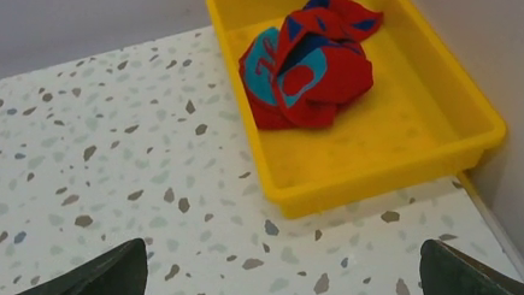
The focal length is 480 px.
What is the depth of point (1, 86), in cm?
67.6
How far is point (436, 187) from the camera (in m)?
0.505
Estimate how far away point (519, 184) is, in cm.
47.2
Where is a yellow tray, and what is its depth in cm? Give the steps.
Position in the image: (423, 127)
Opposite edges: (241, 110), (445, 48)
Span in the image = sqrt((445 - 241)**2 + (110 - 48)**2) = 213 px
Actual span ~ 24.3 cm
Distance = focal length * actual span / span in the image = 480 * 24.3 / 213 = 54.8 cm
